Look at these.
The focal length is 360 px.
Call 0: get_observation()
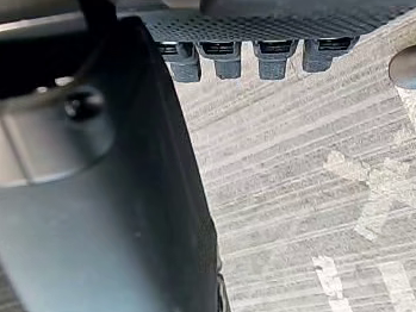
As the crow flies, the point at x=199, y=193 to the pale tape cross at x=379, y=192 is 61.9 centimeters.
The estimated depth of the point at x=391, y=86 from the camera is 56.3 centimeters.
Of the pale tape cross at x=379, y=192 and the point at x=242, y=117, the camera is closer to the pale tape cross at x=379, y=192.
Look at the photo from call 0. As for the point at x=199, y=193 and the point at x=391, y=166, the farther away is the point at x=391, y=166.
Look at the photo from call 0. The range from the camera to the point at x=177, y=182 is 6.2 centimeters.
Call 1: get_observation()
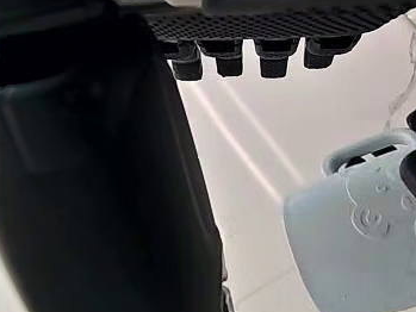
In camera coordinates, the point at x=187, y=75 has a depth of 13.8 centimeters.
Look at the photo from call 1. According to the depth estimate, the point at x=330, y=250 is 15.9 centimeters from the camera.
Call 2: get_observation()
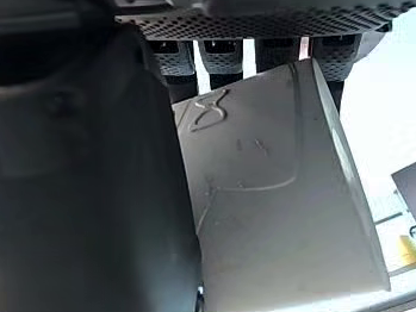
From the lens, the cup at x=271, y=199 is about 9.0 centimeters away.
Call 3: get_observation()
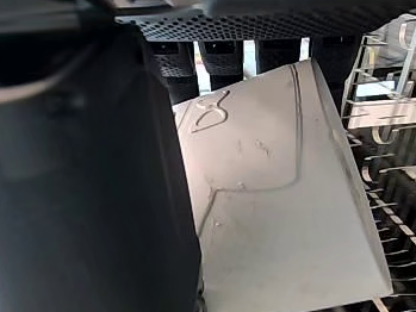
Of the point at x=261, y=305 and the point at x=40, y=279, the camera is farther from the point at x=261, y=305.
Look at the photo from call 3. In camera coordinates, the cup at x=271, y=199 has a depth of 8.4 centimeters.
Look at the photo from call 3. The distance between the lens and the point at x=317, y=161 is 8.4 centimeters.
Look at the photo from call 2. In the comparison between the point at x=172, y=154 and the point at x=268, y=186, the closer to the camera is the point at x=172, y=154.
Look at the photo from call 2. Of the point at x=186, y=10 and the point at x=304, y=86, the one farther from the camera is the point at x=304, y=86.
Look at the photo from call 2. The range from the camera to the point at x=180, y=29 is 9.6 centimeters.
